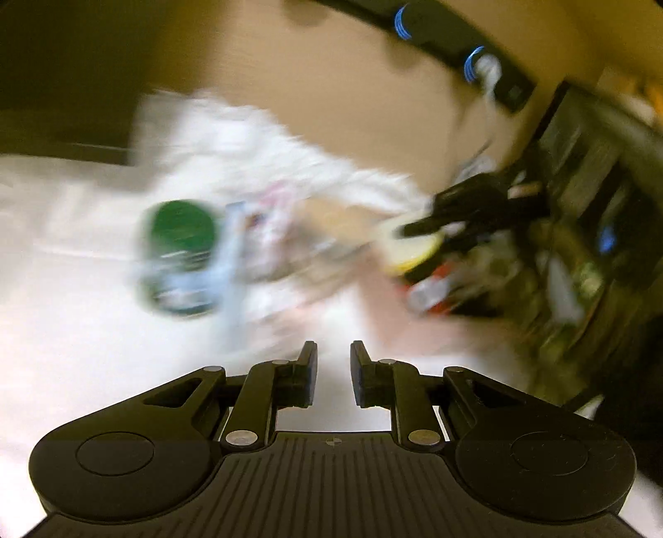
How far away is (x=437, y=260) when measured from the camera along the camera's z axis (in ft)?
1.049

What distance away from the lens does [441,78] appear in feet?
1.208

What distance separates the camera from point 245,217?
0.261 meters

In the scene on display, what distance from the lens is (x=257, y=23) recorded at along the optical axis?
0.871 feet

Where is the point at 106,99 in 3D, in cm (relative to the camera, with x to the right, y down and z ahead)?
(-19.5, -15.3, 17.9)

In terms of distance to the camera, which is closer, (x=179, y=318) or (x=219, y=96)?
(x=179, y=318)

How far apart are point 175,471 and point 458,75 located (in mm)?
518

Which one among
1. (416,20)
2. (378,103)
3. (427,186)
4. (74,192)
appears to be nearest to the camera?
(74,192)

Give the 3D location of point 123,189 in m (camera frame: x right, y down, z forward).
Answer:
(-0.234, -0.098, 0.278)

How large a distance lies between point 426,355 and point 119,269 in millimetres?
327

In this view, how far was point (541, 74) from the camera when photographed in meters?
0.360

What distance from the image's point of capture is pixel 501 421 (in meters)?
0.061

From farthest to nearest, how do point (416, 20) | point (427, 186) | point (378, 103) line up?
point (427, 186)
point (378, 103)
point (416, 20)

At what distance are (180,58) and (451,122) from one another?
15.76 inches

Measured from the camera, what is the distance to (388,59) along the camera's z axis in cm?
33.8

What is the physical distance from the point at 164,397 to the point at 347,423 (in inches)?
7.71

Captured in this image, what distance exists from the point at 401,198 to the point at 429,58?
8.93 inches

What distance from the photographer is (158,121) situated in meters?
0.278

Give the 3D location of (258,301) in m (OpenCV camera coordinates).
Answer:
(-0.069, 0.023, 0.282)

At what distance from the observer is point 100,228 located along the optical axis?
26.3 cm

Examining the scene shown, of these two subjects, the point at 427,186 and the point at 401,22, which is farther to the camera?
the point at 427,186

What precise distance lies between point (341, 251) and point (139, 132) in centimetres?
26.8

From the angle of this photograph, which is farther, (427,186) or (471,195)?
(427,186)
